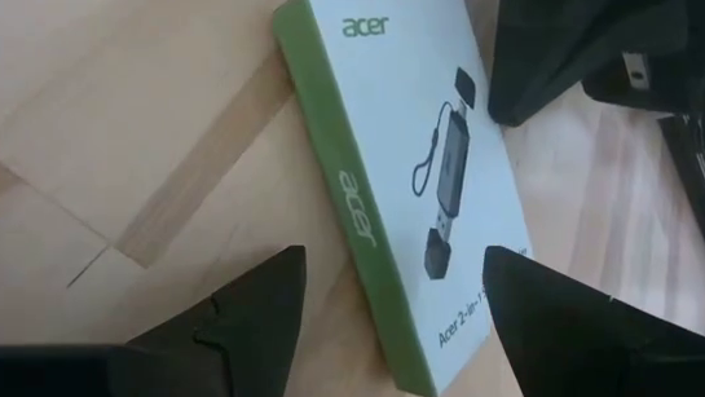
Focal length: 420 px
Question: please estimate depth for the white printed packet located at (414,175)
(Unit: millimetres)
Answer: about 115 millimetres

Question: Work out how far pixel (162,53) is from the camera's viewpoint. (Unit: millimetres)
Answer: about 86 millimetres

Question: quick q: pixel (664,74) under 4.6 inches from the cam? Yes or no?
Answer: no

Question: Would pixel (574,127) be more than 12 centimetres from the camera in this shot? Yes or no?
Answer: yes

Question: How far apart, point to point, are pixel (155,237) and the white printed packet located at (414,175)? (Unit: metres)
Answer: about 0.065 metres

